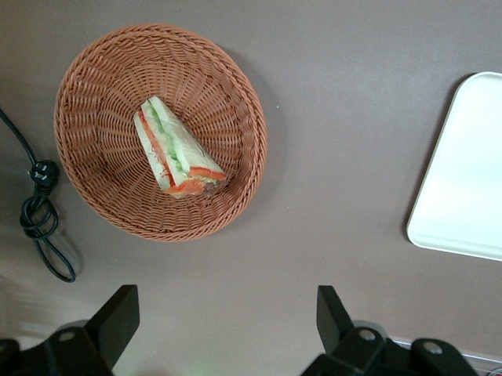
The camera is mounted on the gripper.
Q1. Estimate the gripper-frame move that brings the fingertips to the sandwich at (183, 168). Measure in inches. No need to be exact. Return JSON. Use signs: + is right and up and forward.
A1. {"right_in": -3, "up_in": 2, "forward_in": 8}

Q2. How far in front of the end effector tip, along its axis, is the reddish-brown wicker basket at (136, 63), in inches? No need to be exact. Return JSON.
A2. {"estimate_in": 11}

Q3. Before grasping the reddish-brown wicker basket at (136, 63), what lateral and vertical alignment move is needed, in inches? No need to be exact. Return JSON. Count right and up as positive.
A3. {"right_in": -6, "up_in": 7}

